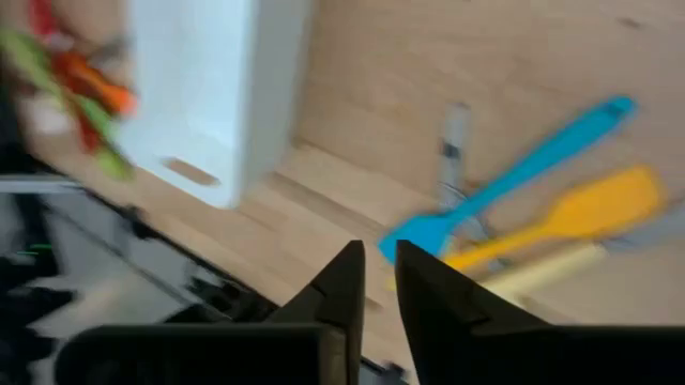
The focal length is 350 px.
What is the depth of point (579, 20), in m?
0.204
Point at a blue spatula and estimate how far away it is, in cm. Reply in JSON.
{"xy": [426, 230], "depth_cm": 29.8}
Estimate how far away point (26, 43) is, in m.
0.409
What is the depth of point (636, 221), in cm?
23.7
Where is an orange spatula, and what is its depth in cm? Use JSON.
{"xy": [605, 206], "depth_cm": 24.1}
